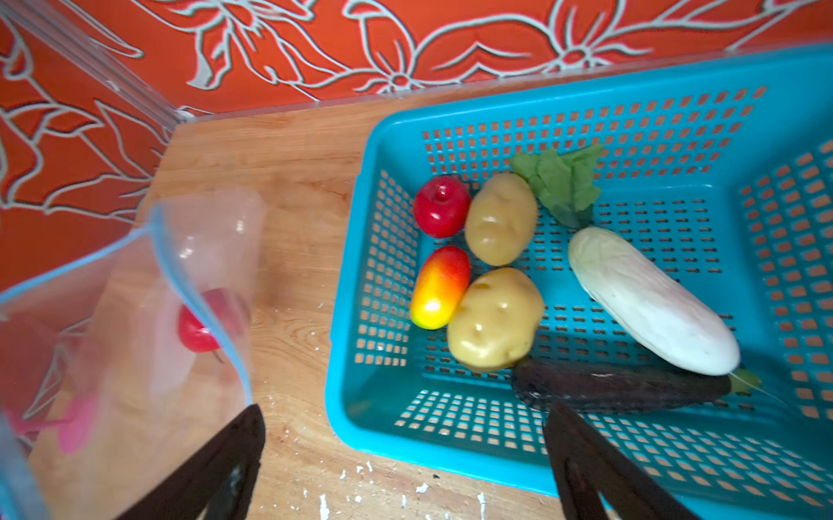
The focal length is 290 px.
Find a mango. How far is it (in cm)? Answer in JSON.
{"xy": [439, 288], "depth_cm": 27.4}
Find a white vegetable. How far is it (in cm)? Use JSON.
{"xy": [649, 299], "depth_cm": 21.6}
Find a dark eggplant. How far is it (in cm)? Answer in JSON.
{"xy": [617, 387], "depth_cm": 21.9}
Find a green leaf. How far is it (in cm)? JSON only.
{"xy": [563, 180], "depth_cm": 27.8}
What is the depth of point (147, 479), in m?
0.353
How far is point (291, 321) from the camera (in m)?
0.365
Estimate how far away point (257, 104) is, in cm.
54.6
